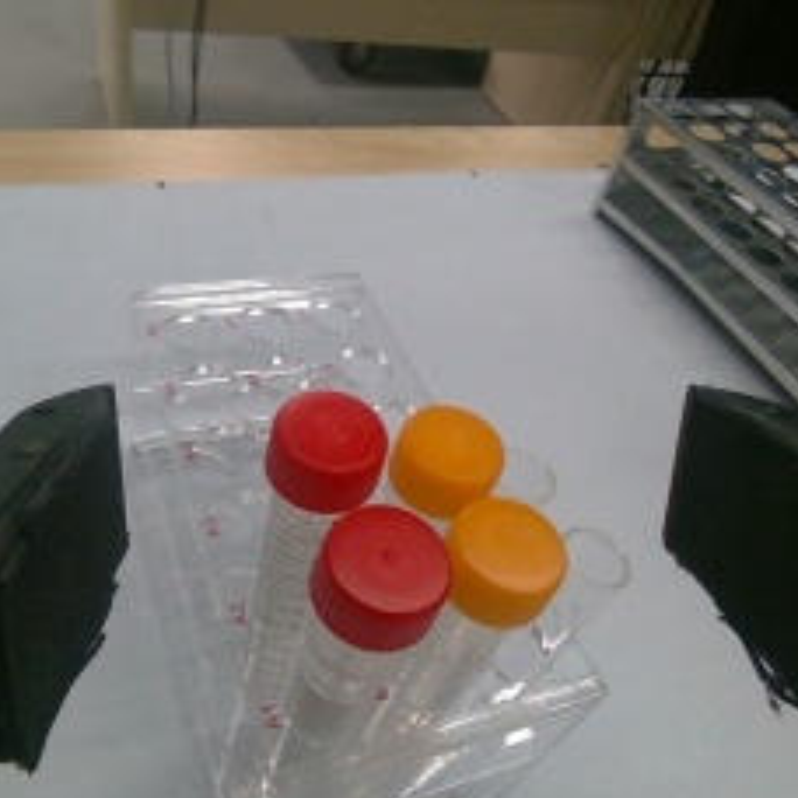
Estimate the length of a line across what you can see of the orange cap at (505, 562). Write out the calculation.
Physical size ≈ 2.2 cm
Endpoints: (505, 502), (505, 628)
Size in pixels = 628 - 502 = 126 px
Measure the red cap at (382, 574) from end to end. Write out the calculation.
Physical size ≈ 2.2 cm
Endpoints: (349, 642), (413, 514)
Size in pixels = sqrt((413 - 349)^2 + (642 - 514)^2) = 143 px
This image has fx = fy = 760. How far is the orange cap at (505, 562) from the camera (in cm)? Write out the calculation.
Distance = focal length * physical size / size in pixels = 760 * 2.2 / 126 = 13.3 cm
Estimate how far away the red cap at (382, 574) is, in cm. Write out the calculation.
Distance = focal length * physical size / size in pixels = 760 * 2.2 / 143 = 11.7 cm
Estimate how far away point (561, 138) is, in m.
0.588
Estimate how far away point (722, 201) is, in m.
0.401
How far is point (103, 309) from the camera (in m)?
0.337
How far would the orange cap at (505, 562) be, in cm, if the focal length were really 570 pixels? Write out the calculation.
Distance = focal length * physical size / size in pixels = 570 * 2.2 / 126 = 10.0 cm
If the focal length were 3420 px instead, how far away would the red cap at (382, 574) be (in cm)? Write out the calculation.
Distance = focal length * physical size / size in pixels = 3420 * 2.2 / 143 = 52.6 cm
